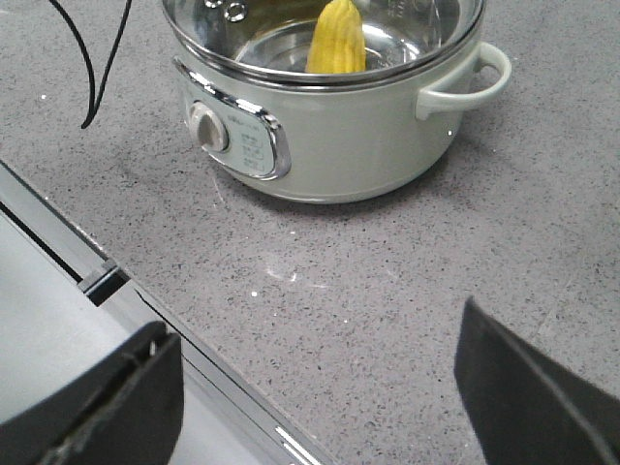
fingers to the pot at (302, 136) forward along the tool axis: 22.6 cm
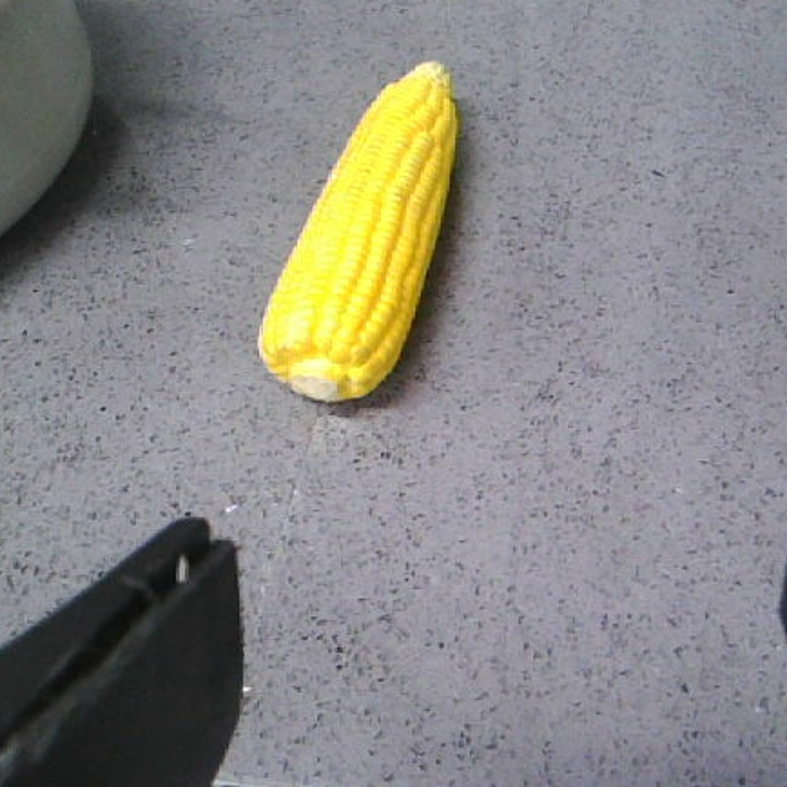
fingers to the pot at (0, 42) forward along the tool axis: 25.2 cm
